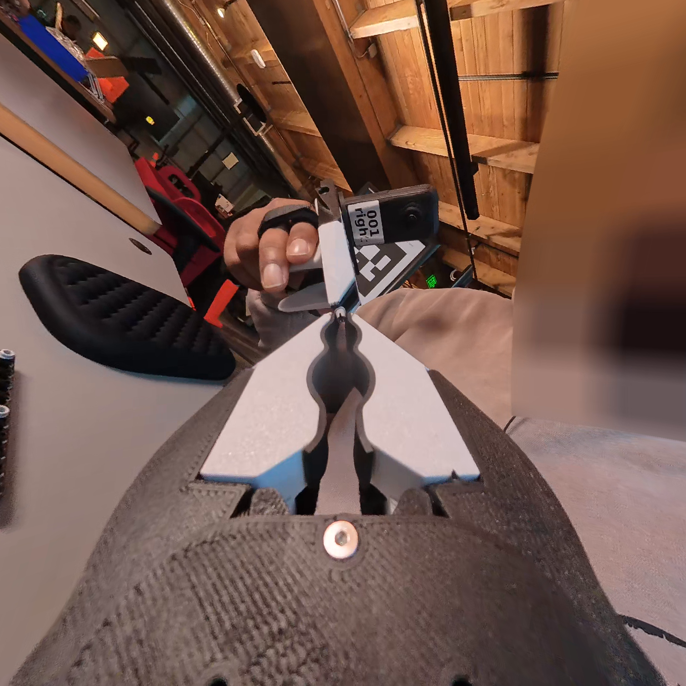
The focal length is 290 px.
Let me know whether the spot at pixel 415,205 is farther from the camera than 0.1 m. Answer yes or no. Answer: Yes
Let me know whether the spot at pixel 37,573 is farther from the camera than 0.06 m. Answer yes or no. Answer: Yes
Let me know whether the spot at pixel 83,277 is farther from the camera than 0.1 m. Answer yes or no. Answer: Yes
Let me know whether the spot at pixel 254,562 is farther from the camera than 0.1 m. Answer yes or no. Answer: No
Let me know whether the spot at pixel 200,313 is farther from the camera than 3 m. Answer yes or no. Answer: No
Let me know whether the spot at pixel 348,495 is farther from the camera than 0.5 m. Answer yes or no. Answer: No
